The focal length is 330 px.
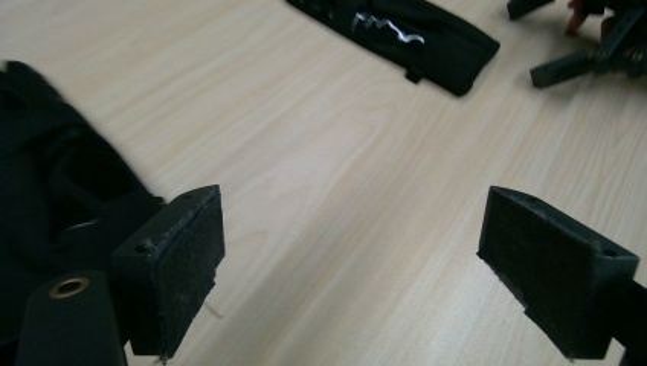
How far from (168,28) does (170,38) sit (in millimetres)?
13

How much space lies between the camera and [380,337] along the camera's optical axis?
0.185 metres

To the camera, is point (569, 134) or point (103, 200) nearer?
point (103, 200)

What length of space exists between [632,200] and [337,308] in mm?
250

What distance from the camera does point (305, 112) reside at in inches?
9.89

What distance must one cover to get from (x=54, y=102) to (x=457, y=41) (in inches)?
12.52

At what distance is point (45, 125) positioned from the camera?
0.702ft

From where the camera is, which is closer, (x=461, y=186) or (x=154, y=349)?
(x=154, y=349)

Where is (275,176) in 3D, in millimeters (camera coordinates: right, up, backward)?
(-32, 5, -222)

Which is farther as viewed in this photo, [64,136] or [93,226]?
[64,136]

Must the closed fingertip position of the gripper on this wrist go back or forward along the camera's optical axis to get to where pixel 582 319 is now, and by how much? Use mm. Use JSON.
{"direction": "back", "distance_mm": 49}

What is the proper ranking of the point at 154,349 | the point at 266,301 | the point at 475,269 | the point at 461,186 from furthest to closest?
the point at 461,186 → the point at 475,269 → the point at 266,301 → the point at 154,349

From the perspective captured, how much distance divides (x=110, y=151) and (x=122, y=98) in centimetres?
4.6

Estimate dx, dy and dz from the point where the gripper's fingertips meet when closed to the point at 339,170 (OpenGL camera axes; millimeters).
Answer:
(1, 17, -118)

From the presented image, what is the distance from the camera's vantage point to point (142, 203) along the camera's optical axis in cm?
19.6

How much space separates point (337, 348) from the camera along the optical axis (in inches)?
7.07

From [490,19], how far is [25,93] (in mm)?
410

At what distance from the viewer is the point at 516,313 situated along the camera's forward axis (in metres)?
0.202

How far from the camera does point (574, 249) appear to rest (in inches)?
2.57

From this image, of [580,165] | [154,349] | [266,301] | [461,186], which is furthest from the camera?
[580,165]

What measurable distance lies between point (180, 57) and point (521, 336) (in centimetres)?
30.6

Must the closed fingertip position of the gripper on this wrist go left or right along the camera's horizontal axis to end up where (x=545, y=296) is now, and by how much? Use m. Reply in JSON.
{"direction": "right", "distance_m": 0.039}

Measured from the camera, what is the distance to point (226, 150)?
22.6 cm

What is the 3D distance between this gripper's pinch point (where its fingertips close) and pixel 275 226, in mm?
102

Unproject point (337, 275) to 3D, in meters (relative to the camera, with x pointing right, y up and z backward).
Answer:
(0.008, -0.055, -0.198)

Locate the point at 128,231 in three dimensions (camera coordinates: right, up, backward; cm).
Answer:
(-11.2, -2.7, -18.9)

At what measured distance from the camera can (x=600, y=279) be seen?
61 millimetres
